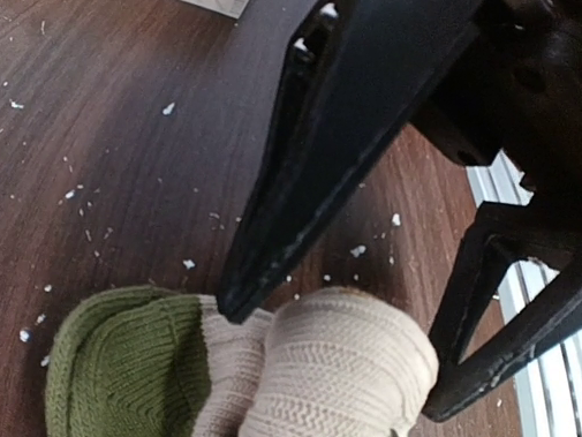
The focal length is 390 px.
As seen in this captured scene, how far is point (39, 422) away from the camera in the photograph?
70 millimetres

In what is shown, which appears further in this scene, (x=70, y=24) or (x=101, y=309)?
(x=70, y=24)

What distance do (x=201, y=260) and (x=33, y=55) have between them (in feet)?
0.367

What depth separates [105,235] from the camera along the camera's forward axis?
104mm

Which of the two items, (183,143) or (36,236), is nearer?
(36,236)

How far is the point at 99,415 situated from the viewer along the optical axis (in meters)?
0.074

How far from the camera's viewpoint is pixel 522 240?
3.88 inches

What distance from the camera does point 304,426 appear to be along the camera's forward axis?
60mm

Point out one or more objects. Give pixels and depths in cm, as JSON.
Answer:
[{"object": "dark wooden desk", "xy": [80, 134], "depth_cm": 11.7}]

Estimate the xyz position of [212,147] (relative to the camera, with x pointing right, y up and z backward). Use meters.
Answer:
(-0.029, 0.026, -0.138)

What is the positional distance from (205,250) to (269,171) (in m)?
0.051

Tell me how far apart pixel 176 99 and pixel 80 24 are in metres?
0.067

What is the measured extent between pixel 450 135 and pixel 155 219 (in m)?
0.091

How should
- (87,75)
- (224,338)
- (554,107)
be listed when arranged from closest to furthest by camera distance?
(554,107), (224,338), (87,75)

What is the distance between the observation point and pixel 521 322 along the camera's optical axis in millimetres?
80

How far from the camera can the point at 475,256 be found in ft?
0.350

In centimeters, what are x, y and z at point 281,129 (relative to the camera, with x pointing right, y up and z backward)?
(-0.2, 1.8, -7.8)

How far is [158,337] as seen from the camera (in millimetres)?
90
